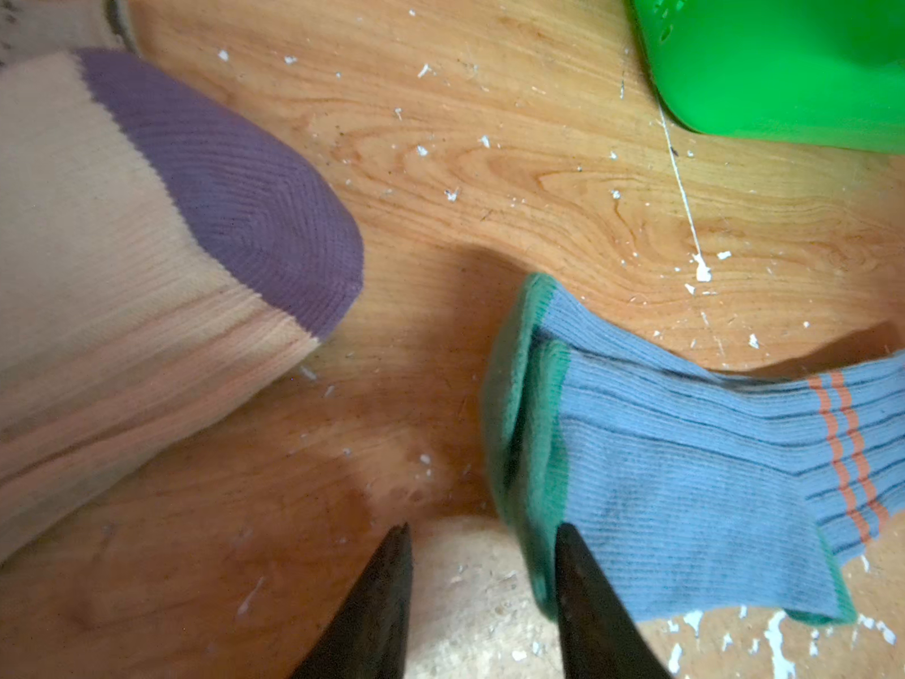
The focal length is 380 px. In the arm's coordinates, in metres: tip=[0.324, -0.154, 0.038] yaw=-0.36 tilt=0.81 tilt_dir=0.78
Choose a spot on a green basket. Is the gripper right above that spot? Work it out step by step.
Green basket: at (892, 76)
Where the gripper would land: (448, 524)
Offset right in the picture ≈ 0.152 m
Offset up in the picture ≈ 0.149 m
Picture right, in the arm's axes = (cos(yaw), sin(yaw)) = (cos(-0.36), sin(-0.36)) = (0.936, -0.352)
Picture up, in the arm's axes = (-sin(yaw), cos(yaw)) = (0.352, 0.936)
Move = offset right × picture right + offset up × picture up = 0.152 × (0.936, -0.352) + 0.149 × (0.352, 0.936) = (0.195, 0.086) m
Goal = tip + move = (0.324, -0.154) + (0.195, 0.086) = (0.519, -0.068) m
Distance to move = √(0.195² + 0.086²) = 0.213 m
Lined up (within 0.02 m)? 0.213 ≥ 0.02, so no
